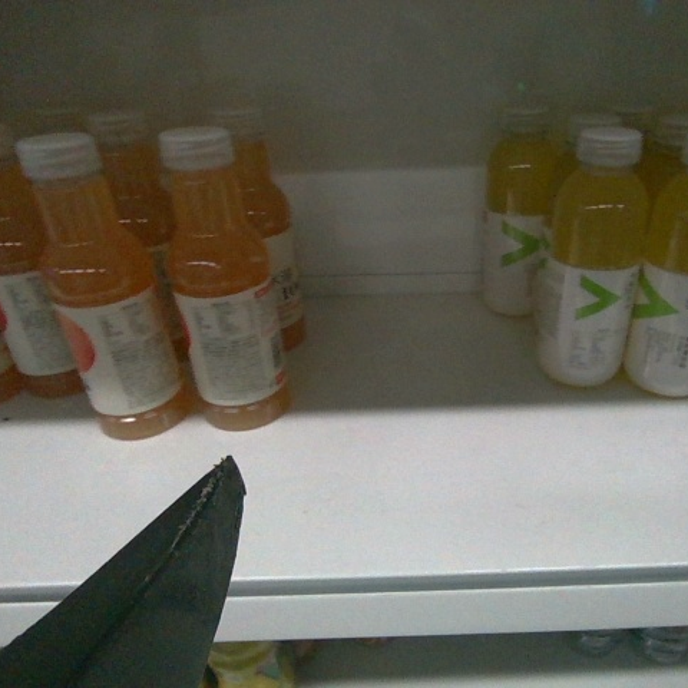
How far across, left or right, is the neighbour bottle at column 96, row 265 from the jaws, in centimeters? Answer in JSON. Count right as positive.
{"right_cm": -20.1}
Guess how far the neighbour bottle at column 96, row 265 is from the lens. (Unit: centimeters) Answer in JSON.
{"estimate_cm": 34.2}
